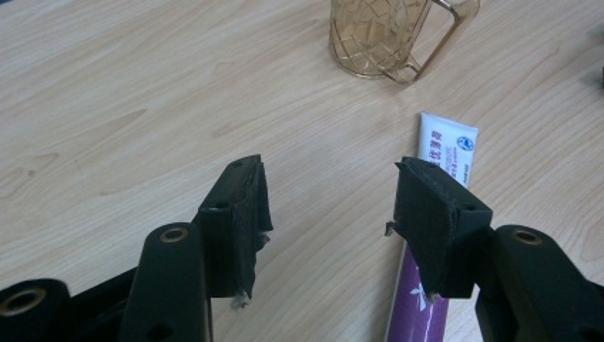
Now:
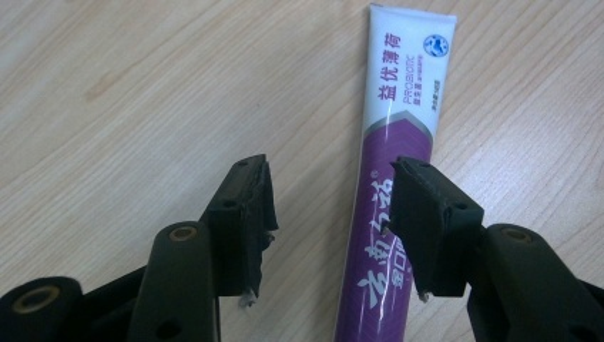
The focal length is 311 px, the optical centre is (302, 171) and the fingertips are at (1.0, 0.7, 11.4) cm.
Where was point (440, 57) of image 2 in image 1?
[468, 151]
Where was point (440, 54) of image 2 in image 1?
[468, 149]
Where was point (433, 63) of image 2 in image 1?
[464, 153]
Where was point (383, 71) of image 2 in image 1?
[431, 152]
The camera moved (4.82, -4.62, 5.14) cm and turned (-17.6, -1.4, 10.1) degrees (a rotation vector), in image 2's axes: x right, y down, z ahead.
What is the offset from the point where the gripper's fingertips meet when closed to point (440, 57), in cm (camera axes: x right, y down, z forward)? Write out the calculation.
In image 1: (468, 151)
Lens distortion: small
Without the rotation = (468, 151) rotated by (17.6, 1.4, -10.1) degrees = (477, 16)
Shift in y = 16 − 57 = -41 px
Pixels from centre = 16 − 171 = -155 px
Depth = (focal length × move down − pixels from centre × move ahead) ÷ shift = (311 × (-4.62) − (-155) × 5.14) ÷ (-41) = (-1436.82 − (-796.7)) ÷ (-41) = -640.12 ÷ (-41) = 15.6 cm
Right of the camera = (x − centre x) × depth ÷ focal length = (440 − 302) × 15.6 ÷ 311 = 6.9 cm
Down from the camera = (y − centre y) × depth ÷ focal length = (57 − 171) × 15.6 ÷ 311 = -5.7 cm
From the fingertips = (right, down, depth) − fingertips = (6.9, -5.7, 15.6) − (1.0, 0.7, 11.4) = (5.9, -6.4, 4.2) cm
Would closing now pinch that exact spot? no
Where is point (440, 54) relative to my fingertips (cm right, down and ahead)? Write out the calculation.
In image 1: (468, 149)
Lens distortion: small
Without the rotation = (468, 149) rotated by (17.6, 1.4, -10.1) degrees = (477, 13)
Shift in y = 13 − 54 = -41 px
Pixels from centre = 13 − 171 = -158 px
Depth = (focal length × move down − pixels from centre × move ahead) ÷ shift = (311 × (-4.62) − (-158) × 5.14) ÷ (-41) = (-1436.82 − (-812.12)) ÷ (-41) = -624.7 ÷ (-41) = 15.2 cm
Right of the camera = (x − centre x) × depth ÷ focal length = (440 − 302) × 15.2 ÷ 311 = 6.7 cm
Down from the camera = (y − centre y) × depth ÷ focal length = (54 − 171) × 15.2 ÷ 311 = -5.7 cm
From the fingertips = (right, down, depth) − fingertips = (6.7, -5.7, 15.2) − (1.0, 0.7, 11.4) = (5.7, -6.4, 3.8) cm
Would closing now pinch that exact spot? no
